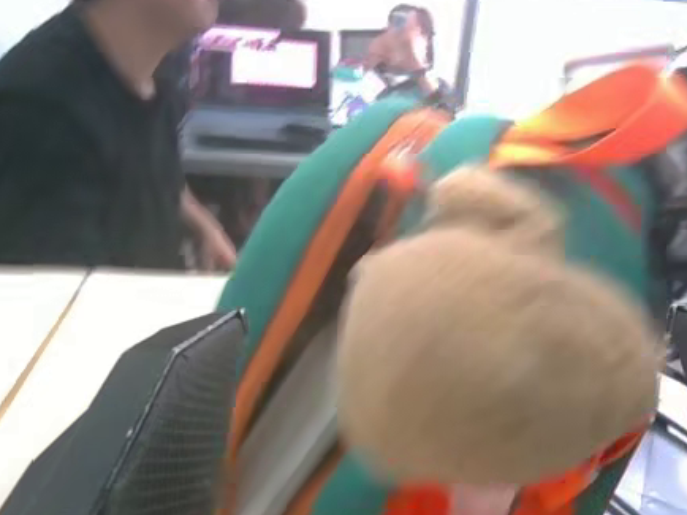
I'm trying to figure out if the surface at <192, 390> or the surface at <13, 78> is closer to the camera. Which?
surface at <192, 390>
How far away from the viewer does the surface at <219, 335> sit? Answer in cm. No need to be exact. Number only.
9
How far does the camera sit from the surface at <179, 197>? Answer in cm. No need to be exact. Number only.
98
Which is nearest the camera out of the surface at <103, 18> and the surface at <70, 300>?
surface at <70, 300>
